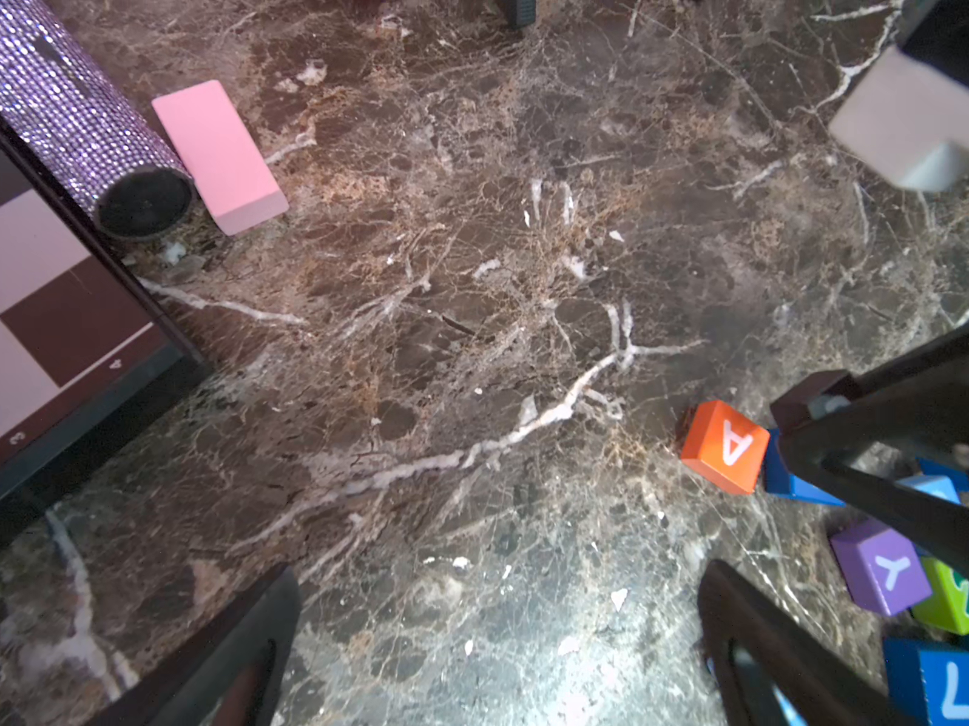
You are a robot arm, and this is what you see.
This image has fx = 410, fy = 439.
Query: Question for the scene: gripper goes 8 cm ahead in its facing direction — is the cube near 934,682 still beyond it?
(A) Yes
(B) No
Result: B
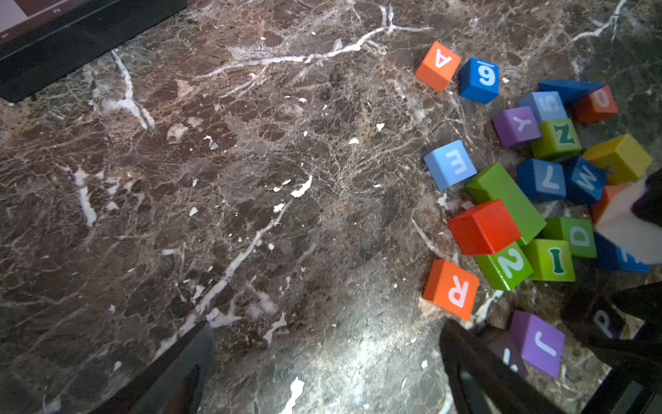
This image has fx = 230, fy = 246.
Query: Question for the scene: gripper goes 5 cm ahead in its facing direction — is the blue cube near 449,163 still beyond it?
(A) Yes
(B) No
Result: A
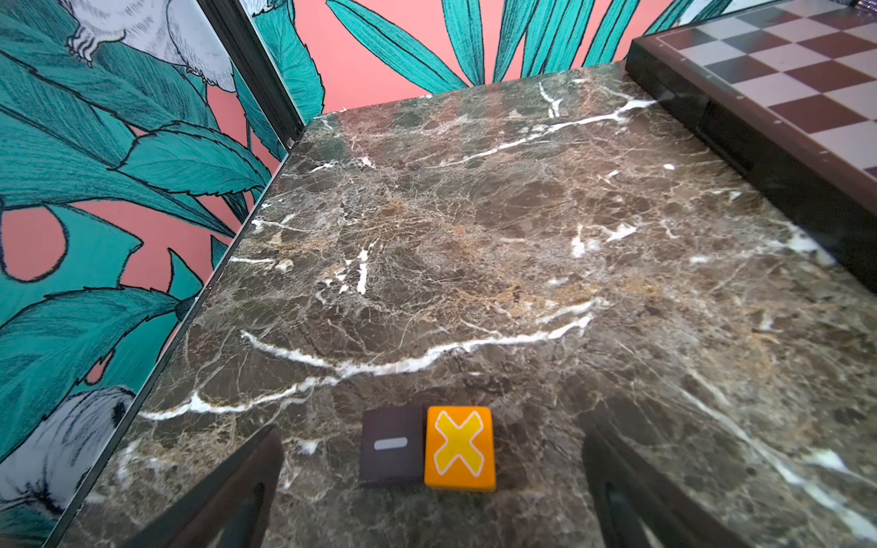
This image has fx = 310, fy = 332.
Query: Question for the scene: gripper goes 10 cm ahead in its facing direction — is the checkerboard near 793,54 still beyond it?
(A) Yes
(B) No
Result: A
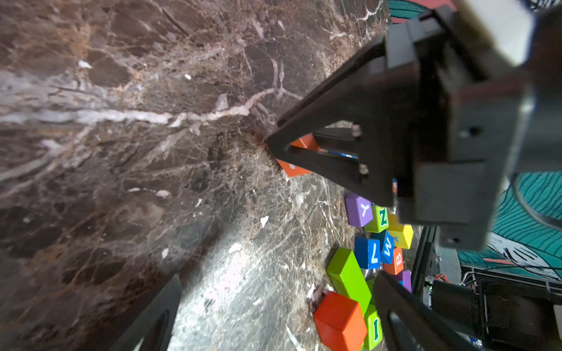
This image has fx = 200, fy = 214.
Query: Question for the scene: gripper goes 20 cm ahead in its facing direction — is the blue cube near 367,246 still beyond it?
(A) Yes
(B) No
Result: B
